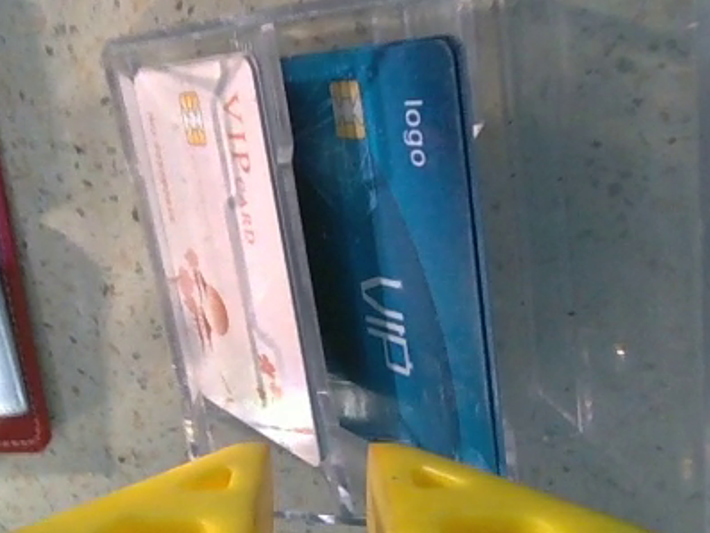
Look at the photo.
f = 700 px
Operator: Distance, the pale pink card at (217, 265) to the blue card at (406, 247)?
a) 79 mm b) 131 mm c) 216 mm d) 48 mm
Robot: d
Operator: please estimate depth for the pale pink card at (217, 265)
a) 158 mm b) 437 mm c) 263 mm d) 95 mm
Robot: a
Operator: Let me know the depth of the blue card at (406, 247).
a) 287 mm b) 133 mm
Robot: b
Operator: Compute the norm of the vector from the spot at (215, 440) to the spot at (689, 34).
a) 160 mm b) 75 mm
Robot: a
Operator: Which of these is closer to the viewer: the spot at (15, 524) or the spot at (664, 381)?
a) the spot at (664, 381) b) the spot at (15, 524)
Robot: a
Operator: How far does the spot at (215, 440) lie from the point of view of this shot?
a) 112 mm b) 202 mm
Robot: b
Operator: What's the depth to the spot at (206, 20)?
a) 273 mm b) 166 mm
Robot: b
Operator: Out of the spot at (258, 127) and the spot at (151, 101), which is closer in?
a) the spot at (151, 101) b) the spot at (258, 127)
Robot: b
